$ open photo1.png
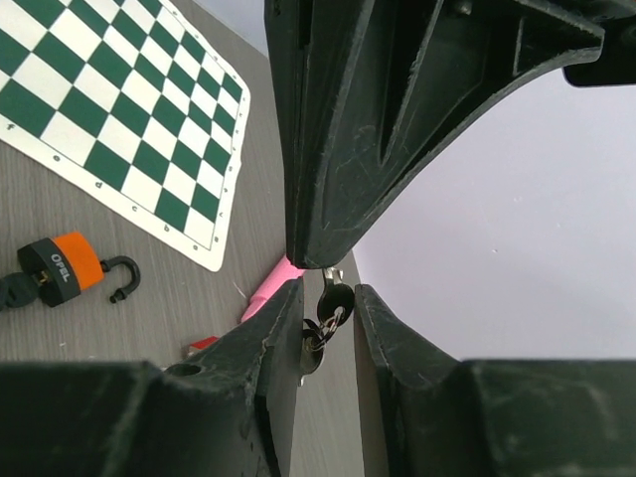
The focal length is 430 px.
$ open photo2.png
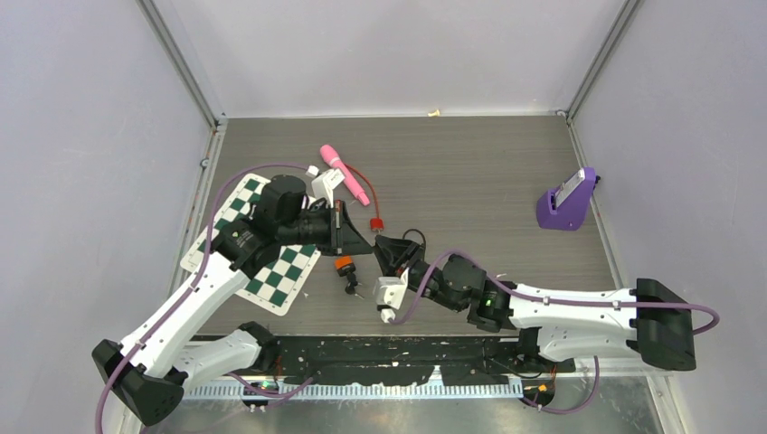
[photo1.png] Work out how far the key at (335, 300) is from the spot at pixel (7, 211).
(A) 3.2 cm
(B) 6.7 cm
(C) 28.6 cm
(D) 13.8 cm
C
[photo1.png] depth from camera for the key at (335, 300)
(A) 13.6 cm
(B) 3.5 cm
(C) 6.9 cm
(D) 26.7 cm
A
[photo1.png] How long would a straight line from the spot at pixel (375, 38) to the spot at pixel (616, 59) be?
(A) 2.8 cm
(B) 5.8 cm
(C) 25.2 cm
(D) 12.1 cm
D
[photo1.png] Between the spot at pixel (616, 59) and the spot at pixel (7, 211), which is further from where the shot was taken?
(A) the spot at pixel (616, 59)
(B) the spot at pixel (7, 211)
B
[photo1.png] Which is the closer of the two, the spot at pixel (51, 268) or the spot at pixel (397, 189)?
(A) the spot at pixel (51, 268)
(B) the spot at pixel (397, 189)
B
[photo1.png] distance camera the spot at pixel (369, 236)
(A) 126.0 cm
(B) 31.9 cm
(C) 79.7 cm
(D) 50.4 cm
C
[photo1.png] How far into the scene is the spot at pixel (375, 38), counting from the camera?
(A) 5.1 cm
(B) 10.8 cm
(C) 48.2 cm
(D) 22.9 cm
B
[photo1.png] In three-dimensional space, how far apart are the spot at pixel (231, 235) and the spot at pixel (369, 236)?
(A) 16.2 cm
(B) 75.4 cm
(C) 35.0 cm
C
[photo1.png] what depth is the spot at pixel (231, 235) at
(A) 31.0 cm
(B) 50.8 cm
B
